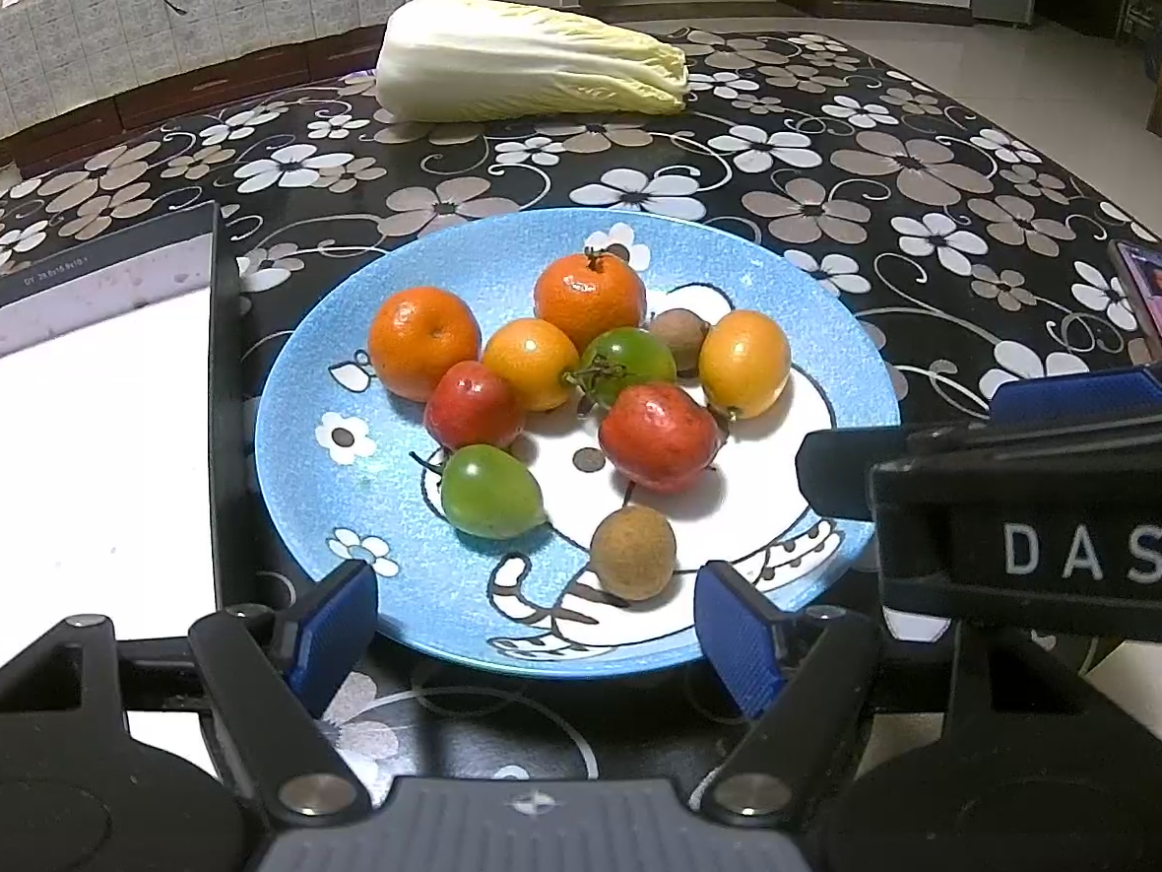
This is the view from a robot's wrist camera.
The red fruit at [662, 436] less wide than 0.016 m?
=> no
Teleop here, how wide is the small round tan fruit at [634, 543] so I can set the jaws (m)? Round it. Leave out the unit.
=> 0.02
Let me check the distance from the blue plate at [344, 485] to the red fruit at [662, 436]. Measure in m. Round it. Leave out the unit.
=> 0.10
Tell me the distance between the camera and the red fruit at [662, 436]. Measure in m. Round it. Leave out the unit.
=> 0.21
